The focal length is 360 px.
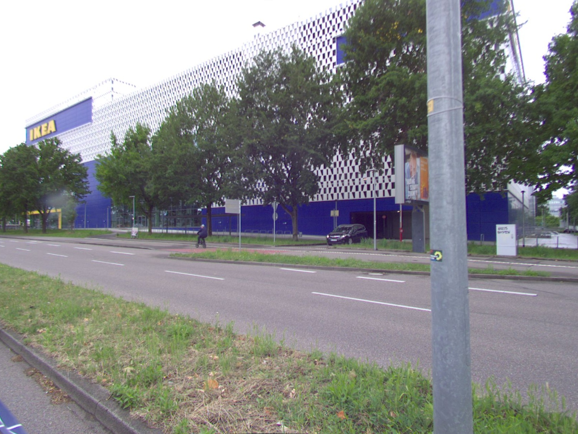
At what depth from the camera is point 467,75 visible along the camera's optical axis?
193 centimetres

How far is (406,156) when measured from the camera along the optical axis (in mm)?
18176

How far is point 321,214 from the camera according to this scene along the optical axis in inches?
1796

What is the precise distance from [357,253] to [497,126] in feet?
32.1

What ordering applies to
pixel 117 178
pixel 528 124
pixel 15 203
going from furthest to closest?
1. pixel 15 203
2. pixel 117 178
3. pixel 528 124

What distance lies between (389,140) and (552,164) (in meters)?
10.4

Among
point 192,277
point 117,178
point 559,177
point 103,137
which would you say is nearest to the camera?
point 192,277

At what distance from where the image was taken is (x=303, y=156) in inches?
1067

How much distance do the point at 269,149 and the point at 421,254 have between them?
1670 centimetres

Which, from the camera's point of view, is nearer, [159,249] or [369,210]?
[159,249]

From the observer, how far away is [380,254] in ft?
62.5

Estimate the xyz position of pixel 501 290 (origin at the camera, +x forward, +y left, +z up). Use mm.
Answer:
(8967, -5114, -1725)

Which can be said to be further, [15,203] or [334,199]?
[15,203]

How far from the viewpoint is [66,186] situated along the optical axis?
181 ft

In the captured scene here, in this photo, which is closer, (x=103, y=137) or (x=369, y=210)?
(x=369, y=210)

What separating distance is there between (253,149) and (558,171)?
797 inches

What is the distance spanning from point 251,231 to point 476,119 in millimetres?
50775

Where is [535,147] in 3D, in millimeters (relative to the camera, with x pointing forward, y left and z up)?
(20285, -13350, 3693)

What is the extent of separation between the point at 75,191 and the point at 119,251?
39811mm

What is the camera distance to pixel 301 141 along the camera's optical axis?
2819cm

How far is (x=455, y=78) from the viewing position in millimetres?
1954

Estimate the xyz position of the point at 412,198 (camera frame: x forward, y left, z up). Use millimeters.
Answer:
(18489, -6173, 915)

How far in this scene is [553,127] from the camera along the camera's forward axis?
20.5 meters
